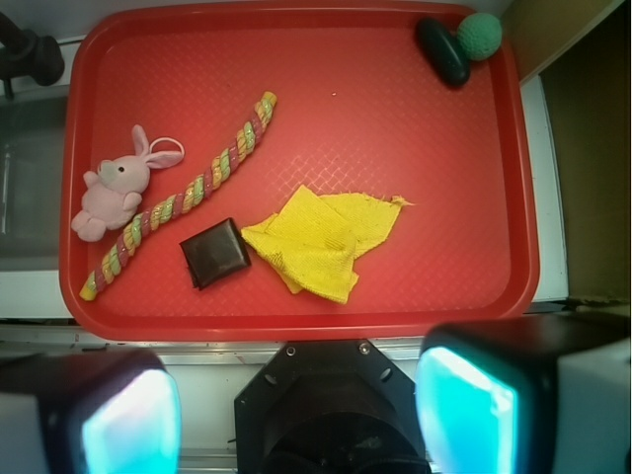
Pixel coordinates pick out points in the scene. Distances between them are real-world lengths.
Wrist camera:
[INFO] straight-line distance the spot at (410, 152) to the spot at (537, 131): 0.142 m
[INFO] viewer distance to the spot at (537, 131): 0.311 m
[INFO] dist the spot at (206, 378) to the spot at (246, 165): 0.188 m
